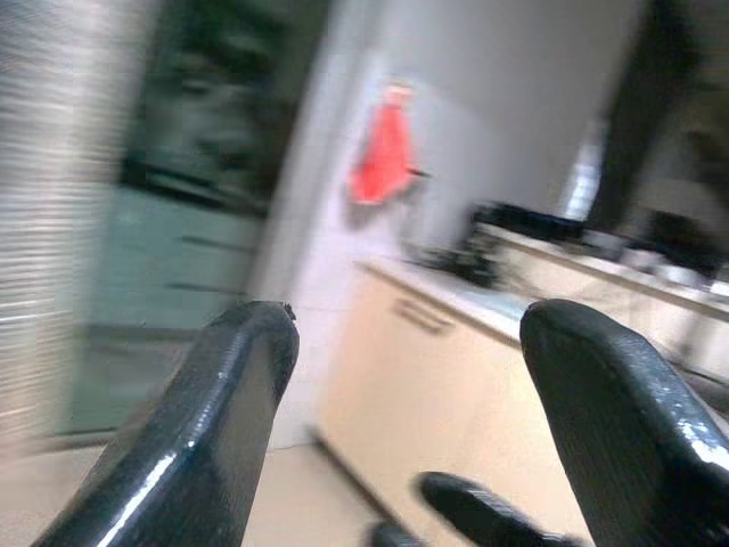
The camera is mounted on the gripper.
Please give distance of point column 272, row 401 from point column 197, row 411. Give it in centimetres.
2.7 cm

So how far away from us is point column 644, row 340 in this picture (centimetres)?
7.5 cm

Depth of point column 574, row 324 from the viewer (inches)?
3.3 in

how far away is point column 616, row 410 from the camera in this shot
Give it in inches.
2.6 in

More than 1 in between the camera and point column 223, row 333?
yes

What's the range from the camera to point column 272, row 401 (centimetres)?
8.6 cm

